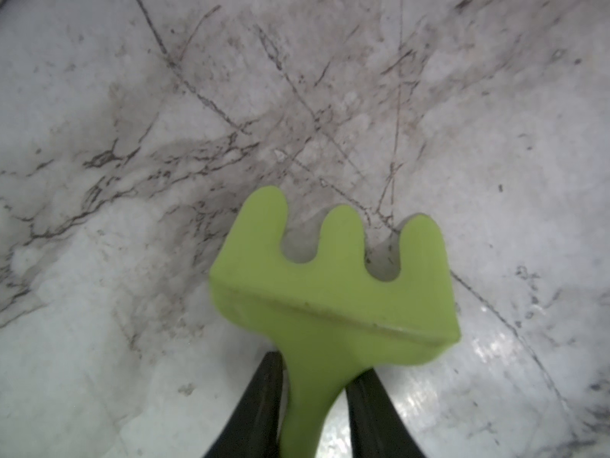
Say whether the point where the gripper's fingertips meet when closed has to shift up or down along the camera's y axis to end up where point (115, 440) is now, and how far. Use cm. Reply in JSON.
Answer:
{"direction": "down", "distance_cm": 3.1}

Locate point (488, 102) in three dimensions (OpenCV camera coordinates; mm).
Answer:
(63, -40, 84)

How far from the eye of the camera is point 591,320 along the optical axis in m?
0.09

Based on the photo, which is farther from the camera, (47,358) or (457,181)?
(47,358)

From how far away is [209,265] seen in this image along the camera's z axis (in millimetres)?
99

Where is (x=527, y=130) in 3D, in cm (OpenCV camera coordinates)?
(7.6, -3.1, 8.3)

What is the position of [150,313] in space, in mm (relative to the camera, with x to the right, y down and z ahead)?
(-60, 31, 103)

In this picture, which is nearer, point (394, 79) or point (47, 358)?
point (394, 79)

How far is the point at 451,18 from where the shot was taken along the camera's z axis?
84 millimetres

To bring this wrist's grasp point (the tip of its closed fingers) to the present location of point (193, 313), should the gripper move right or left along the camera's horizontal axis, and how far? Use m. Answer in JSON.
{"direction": "left", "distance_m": 0.047}

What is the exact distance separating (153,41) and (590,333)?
0.18 m

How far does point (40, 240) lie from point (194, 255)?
0.208 ft

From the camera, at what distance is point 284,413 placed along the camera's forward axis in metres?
0.09

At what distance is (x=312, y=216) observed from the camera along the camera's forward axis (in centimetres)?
9.4

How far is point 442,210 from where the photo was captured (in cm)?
8.8

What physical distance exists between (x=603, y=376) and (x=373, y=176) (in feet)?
0.34

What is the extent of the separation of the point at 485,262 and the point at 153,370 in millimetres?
131

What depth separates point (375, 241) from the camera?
0.301 feet

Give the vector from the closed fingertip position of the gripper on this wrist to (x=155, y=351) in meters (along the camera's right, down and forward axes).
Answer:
(-0.063, -0.004, 0.008)

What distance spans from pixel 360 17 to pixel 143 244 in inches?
4.37

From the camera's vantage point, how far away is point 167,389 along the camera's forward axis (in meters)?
0.10

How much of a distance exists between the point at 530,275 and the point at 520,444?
0.06 meters

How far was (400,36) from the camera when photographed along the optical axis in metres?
0.09

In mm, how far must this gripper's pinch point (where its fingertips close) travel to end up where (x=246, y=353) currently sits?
27
